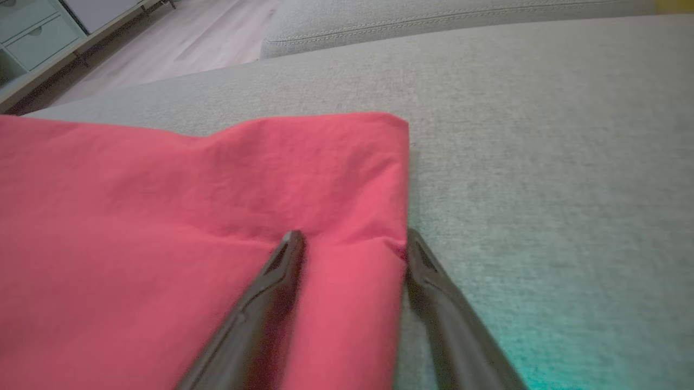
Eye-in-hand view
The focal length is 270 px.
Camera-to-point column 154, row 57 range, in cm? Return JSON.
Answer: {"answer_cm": 151.8}
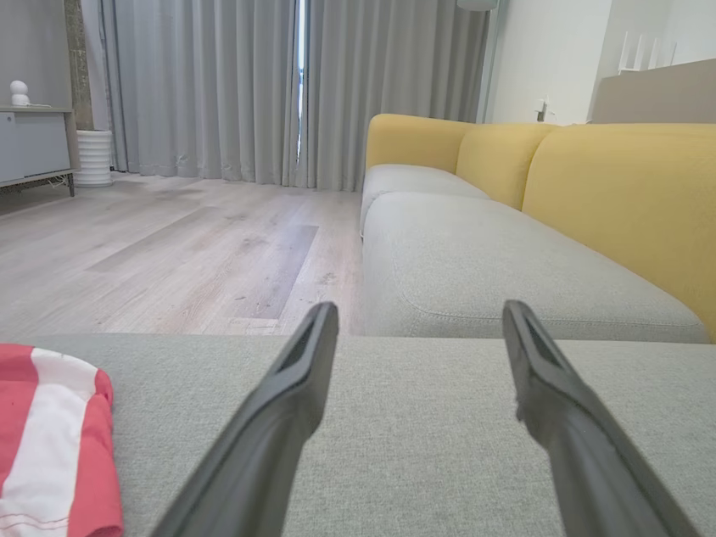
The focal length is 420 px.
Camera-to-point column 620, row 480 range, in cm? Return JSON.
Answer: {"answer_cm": 5.5}
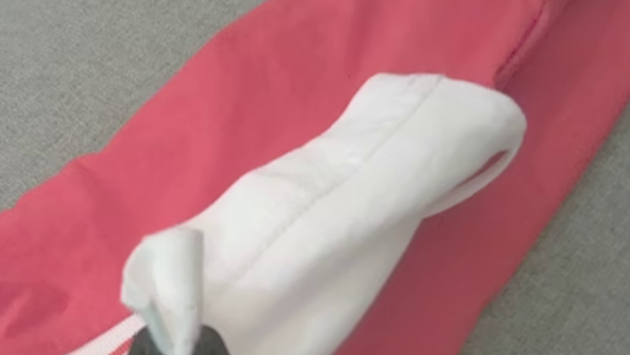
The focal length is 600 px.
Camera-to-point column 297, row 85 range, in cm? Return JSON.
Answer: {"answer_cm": 23.5}
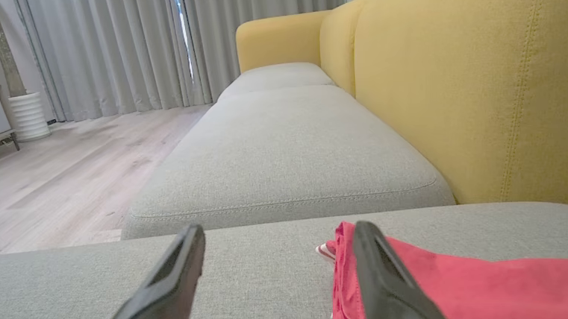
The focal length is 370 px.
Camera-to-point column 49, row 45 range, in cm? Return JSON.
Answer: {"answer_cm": 349.4}
